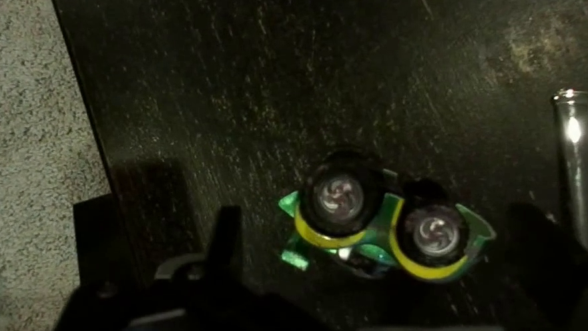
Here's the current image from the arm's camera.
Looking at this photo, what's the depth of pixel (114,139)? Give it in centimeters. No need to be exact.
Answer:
27cm
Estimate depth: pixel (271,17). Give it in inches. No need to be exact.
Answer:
11in
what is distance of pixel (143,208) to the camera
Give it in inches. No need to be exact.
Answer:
10in
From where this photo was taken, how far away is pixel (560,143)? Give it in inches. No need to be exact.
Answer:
10in
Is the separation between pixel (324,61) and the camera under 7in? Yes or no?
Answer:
no
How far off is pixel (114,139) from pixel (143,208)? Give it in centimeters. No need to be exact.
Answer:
4cm
